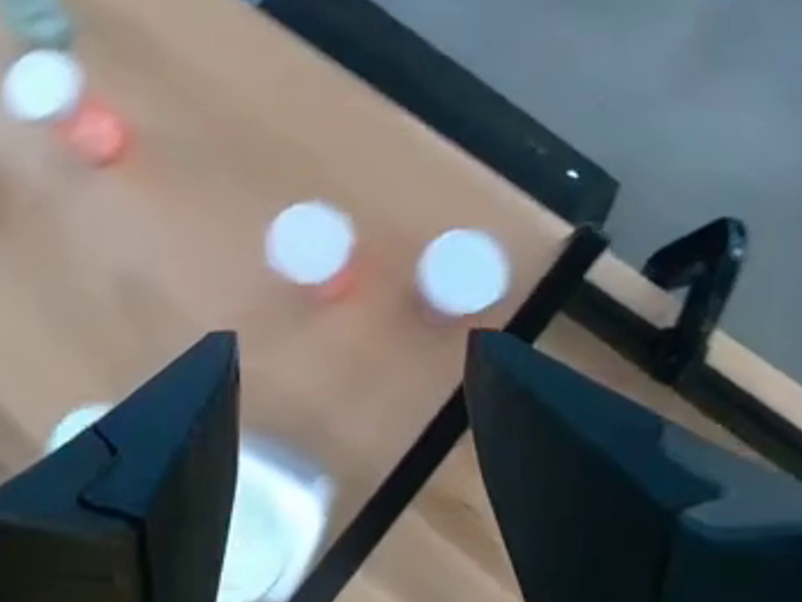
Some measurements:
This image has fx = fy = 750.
If something were placed exactly halfway between the white cap seen at (466, 261) and the orange-pink bottle seen at (44, 91), would it appear to the right of the white cap seen at (466, 261)? Answer in JSON. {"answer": "no"}
Turn the photo upside down with a half-turn. Is the white cap seen at (466, 261) then to the left or right of the orange-pink bottle seen at (44, 91)? Answer in JSON. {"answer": "left"}
